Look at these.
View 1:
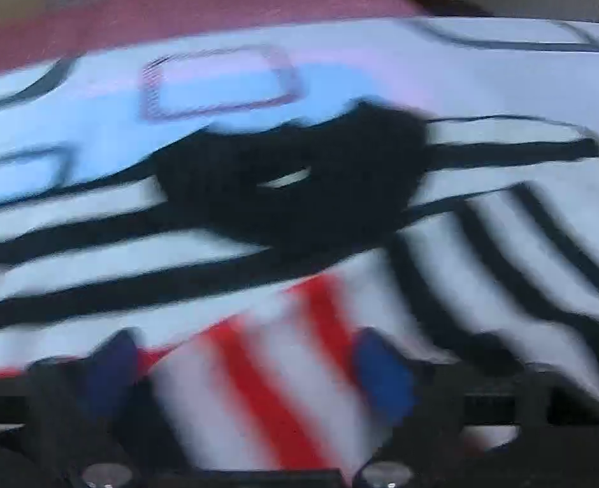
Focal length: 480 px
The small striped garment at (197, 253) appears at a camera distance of 21 cm.
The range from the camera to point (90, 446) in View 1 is 7 cm.
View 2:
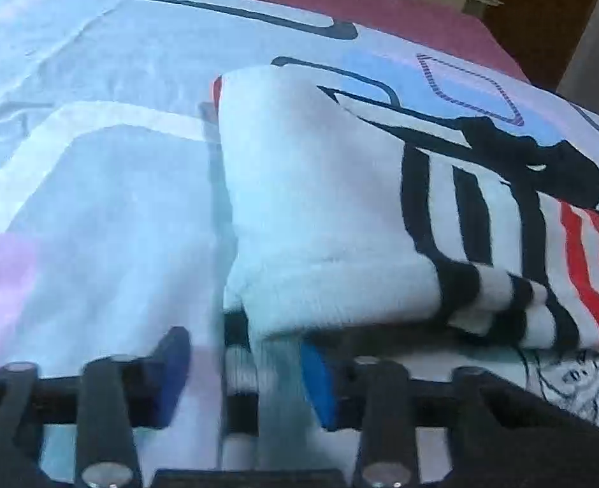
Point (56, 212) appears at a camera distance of 18 cm.
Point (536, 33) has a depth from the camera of 282 cm.
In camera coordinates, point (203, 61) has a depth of 33 cm.
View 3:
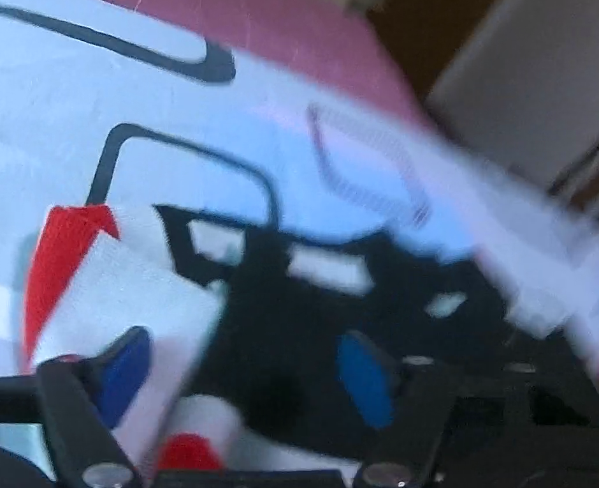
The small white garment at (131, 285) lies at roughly 16 cm from the camera.
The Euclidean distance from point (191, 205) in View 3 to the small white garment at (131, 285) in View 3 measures 8 cm.
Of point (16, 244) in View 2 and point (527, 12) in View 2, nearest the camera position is point (16, 244) in View 2.
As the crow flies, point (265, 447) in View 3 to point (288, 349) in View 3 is 5 cm.
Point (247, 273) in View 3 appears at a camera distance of 22 cm.
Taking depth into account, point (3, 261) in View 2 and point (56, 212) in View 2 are 3 cm apart.
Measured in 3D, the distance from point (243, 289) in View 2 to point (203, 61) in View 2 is 22 cm.
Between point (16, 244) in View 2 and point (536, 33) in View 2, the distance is 352 cm.
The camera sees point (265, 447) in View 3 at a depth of 17 cm.
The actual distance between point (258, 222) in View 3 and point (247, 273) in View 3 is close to 5 cm.
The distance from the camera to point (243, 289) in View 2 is 17 cm.
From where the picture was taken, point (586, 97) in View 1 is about 37 cm away.
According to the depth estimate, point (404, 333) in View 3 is 26 cm from the camera.
